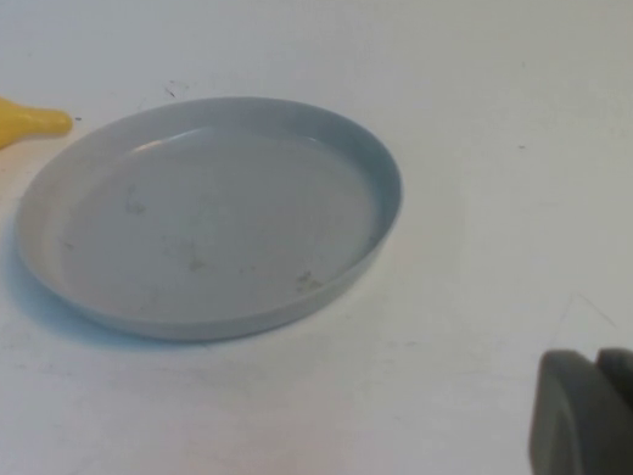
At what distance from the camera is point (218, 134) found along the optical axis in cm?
41.9

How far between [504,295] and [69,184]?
225mm

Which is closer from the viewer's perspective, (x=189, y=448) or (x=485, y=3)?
(x=189, y=448)

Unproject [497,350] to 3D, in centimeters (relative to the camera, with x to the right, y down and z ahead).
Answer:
(7.4, 4.6, 29.9)

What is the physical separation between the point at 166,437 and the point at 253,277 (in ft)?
0.288

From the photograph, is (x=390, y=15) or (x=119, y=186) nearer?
(x=119, y=186)

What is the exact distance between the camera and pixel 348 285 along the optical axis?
32.3 cm

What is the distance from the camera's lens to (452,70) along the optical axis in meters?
0.484

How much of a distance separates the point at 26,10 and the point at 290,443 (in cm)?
44.5

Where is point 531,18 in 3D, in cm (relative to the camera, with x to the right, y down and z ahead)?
(15.5, -15.8, 54.2)

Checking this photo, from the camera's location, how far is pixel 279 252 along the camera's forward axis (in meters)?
0.342

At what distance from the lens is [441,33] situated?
52.6 cm

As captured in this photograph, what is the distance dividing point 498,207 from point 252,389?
0.535 feet

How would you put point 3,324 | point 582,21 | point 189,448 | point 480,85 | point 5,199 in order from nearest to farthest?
point 189,448 < point 3,324 < point 5,199 < point 480,85 < point 582,21

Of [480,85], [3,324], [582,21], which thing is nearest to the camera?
[3,324]

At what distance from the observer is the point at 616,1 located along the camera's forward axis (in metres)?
0.564

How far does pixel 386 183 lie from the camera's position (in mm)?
369

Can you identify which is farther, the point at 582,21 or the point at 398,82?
the point at 582,21

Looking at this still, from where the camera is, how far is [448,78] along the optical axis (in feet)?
1.559

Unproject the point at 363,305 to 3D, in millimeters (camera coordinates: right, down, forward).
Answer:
(20, 30, 319)

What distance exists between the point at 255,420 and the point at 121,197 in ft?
0.517

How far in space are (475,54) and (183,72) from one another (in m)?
0.196

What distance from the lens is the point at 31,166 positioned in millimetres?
409
